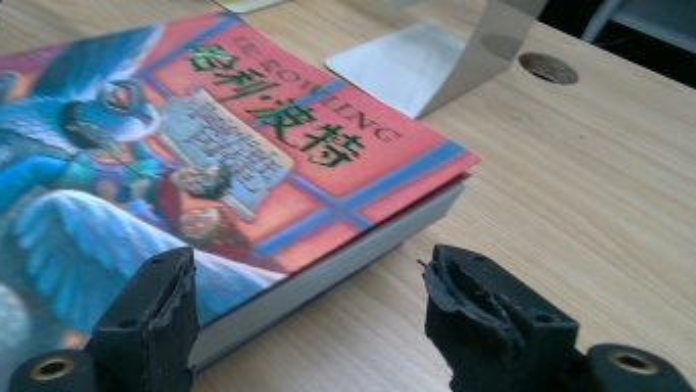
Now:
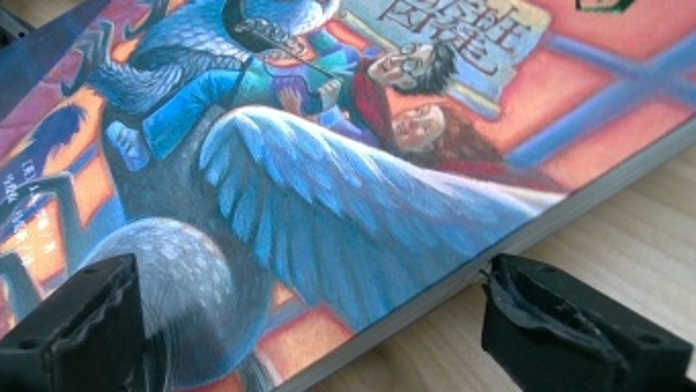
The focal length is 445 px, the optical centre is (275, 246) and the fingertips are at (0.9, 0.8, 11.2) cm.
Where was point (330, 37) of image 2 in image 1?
[147, 148]
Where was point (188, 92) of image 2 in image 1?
[14, 171]
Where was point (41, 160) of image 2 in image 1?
out of view
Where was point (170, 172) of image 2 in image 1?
out of view
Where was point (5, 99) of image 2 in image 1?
out of view
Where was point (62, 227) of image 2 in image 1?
out of view
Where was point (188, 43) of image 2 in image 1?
[22, 130]
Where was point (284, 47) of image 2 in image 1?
[108, 149]
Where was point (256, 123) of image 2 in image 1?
[73, 204]
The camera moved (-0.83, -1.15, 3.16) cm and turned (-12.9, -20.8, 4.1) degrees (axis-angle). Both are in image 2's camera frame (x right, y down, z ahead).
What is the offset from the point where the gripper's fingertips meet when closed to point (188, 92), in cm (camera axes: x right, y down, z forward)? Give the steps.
Match in image 1: (14, 171)
Lens distortion: small
With the camera's turn undone = (14, 171) rotated by (12.9, 20.8, -4.1) degrees = (184, 91)
Shift in x = 184 - 188 = -4 px, too small to triangulate
Depth by eye ~ 13.3 cm
Right of the camera = (x - centre x) * depth / focal length = (188 - 275) * 13.3 / 445 = -2.6 cm
Down from the camera = (y - centre y) * depth / focal length = (92 - 246) * 13.3 / 445 = -4.6 cm
From the fingertips = (right, down, depth) - fingertips = (-2.6, -4.6, 13.3) - (0.9, 0.8, 11.2) = (-3.5, -5.4, 2.1) cm
Between the fingers? no
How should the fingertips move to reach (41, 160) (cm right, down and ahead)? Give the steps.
Match in image 1: out of view, so can't triangulate
Depth by eye ~ 13.6 cm
Right of the camera = (x - centre x) * depth / focal length = (41 - 275) * 13.6 / 445 = -7.2 cm
Down from the camera = (y - centre y) * depth / focal length = (160 - 246) * 13.6 / 445 = -2.6 cm
From the fingertips = (right, down, depth) - fingertips = (-7.2, -2.6, 13.6) - (0.9, 0.8, 11.2) = (-8.1, -3.4, 2.4) cm
Between the fingers? no
